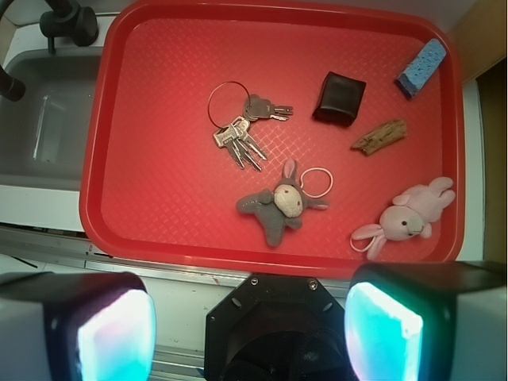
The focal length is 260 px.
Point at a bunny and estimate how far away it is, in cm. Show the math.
Position in the image: (417, 208)
Edge pixels: (350, 239), (453, 199)
Size in pixels = √((453 - 350)² + (239 - 199)²) = 110 px
Actual size ≈ 11.2 cm
Depth = focal length · actual size / size in pixels = 260 · 11.2 / 110 = 26.5 cm
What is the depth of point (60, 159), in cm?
30.4
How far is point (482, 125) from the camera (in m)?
0.293
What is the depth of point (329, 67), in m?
0.301
